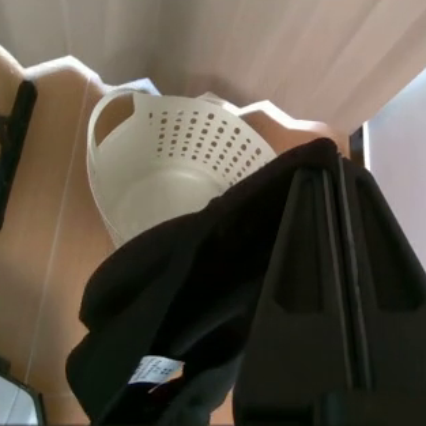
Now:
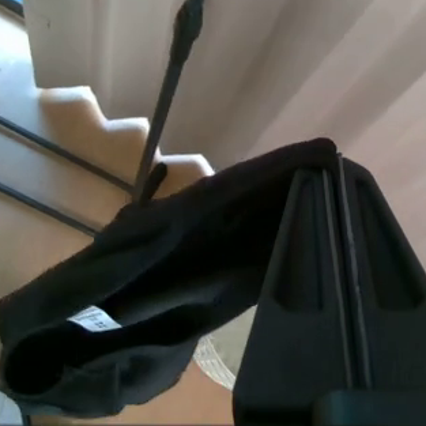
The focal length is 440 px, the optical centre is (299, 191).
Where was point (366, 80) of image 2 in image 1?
out of view
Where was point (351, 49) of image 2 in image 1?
out of view
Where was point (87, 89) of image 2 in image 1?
out of view
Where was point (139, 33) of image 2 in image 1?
out of view
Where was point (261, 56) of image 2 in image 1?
out of view
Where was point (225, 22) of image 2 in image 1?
out of view
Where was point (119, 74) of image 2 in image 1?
out of view
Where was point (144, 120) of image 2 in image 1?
out of view
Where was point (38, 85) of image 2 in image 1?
out of view
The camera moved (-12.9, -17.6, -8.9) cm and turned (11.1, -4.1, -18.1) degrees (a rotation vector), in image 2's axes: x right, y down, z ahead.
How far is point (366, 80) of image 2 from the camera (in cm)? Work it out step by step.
In image 1: out of view, so can't triangulate
Depth by eye ≈ 88.8 cm
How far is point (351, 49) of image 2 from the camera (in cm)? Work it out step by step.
In image 1: out of view, so can't triangulate
Depth by eye ≈ 82.1 cm
